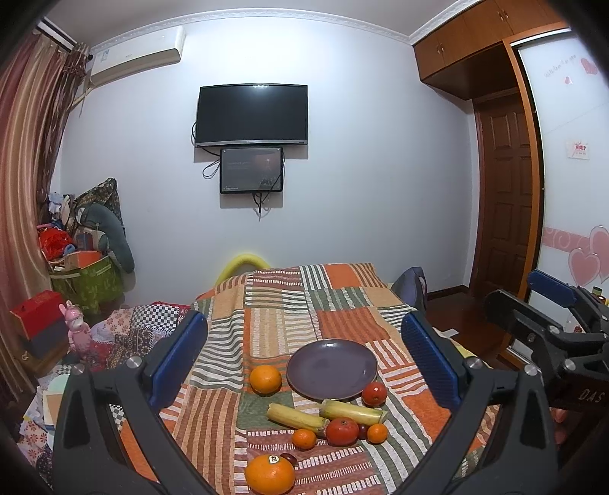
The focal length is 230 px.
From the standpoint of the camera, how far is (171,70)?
3.729 ft

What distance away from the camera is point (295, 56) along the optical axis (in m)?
1.308

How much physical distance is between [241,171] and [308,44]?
1159 mm

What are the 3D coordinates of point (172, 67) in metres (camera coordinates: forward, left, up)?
(1.130, 0.977, 1.312)

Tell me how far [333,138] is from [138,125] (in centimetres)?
141.5

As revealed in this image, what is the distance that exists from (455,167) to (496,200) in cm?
51.1

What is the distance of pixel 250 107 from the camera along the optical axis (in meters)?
1.278

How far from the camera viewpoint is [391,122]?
155.8 cm

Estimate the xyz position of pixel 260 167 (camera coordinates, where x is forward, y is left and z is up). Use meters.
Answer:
(1.367, 0.275, 0.483)

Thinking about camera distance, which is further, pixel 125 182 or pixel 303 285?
pixel 125 182

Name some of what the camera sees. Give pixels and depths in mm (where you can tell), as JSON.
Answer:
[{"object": "patchwork quilt", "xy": [282, 305], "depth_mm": 714}, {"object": "small dark fruit", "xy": [289, 459]}]

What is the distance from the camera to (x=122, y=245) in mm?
1232

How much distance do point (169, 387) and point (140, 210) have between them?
167.9 centimetres

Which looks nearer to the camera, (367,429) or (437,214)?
(367,429)

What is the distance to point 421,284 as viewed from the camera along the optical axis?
5.164ft

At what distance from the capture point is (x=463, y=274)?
81.01 inches

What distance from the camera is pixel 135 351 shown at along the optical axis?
0.656 metres

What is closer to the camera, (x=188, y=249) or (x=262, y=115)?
(x=262, y=115)
